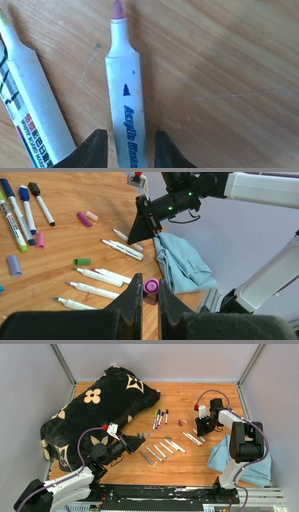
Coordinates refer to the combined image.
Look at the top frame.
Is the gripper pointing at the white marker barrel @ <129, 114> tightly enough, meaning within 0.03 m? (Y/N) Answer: Y
